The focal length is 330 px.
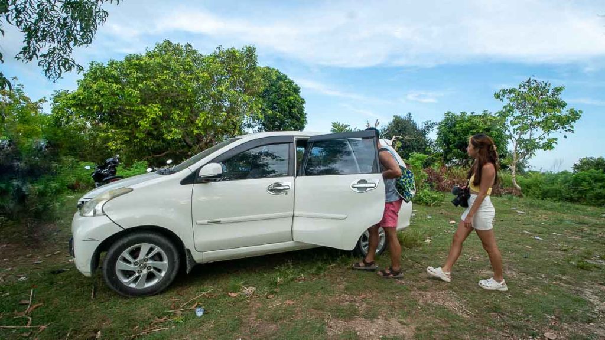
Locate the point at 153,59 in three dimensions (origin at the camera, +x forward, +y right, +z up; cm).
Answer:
(1689, -767, 569)

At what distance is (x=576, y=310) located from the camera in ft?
10.5

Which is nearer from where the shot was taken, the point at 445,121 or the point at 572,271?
the point at 572,271

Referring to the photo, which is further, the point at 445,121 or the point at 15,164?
the point at 445,121

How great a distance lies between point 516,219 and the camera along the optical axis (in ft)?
26.4

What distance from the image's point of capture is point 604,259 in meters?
4.99

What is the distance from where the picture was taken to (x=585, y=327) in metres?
2.91

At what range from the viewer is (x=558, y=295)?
3537 mm

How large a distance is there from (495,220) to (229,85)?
15.8m

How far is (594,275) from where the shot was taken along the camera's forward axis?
4223 mm

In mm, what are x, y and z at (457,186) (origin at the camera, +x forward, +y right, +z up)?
(3742, 1773, -193)

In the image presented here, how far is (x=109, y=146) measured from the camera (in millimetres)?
16969

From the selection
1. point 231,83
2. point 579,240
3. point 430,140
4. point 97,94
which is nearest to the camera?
point 579,240

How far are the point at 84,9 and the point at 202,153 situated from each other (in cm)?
249

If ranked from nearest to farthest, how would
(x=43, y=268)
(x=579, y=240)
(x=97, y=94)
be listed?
(x=43, y=268) → (x=579, y=240) → (x=97, y=94)

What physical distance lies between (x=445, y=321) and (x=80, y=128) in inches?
734

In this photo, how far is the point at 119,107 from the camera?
16.9 metres

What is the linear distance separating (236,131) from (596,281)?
1735 centimetres

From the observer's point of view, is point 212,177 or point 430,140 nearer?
point 212,177

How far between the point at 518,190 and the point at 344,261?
12.7 metres

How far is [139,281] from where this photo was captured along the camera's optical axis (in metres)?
3.32

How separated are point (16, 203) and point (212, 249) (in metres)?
3.43

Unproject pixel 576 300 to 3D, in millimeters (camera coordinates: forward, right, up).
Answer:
(3418, 2860, -1367)
